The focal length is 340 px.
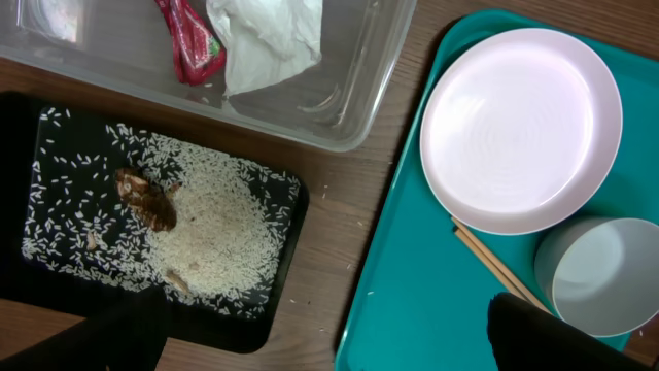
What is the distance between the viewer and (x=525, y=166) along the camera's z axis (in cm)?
32.9

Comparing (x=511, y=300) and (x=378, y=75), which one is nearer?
(x=511, y=300)

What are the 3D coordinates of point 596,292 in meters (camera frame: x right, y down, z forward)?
(0.284, 0.113, 0.353)

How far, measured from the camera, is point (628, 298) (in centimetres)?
34.4

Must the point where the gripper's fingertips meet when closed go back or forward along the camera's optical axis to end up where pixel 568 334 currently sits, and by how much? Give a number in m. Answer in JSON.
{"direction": "back", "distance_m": 0.027}

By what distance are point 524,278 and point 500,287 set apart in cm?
2.7

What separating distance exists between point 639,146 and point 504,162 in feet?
0.456

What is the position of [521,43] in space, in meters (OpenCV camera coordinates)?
(0.173, -0.129, 0.300)

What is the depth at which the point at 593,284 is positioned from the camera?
35.4 centimetres

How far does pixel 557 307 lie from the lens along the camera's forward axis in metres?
0.341

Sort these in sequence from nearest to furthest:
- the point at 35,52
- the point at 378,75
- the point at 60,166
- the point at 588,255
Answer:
1. the point at 378,75
2. the point at 35,52
3. the point at 60,166
4. the point at 588,255

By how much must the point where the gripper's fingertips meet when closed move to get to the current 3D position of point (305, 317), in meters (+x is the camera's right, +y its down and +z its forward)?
(-0.027, 0.108, 0.266)

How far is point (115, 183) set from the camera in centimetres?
31.7

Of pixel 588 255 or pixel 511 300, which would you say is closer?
pixel 511 300

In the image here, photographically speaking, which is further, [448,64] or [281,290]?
[281,290]

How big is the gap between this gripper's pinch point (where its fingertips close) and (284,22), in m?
0.239

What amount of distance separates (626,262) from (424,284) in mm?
210

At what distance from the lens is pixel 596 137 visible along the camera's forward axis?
1.057 feet

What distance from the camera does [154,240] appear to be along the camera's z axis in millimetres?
332

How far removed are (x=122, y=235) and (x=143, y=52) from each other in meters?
0.177

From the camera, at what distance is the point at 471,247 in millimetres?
342

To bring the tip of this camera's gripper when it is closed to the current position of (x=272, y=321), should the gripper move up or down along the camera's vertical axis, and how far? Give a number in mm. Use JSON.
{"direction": "down", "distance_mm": 105}

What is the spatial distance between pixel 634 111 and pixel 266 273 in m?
0.398

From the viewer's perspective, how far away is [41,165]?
0.315 m

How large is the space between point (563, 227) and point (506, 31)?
200 mm

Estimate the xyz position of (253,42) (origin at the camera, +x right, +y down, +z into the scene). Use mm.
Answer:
(-62, -117, 271)

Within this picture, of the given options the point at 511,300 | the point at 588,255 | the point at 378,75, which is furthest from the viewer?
the point at 588,255
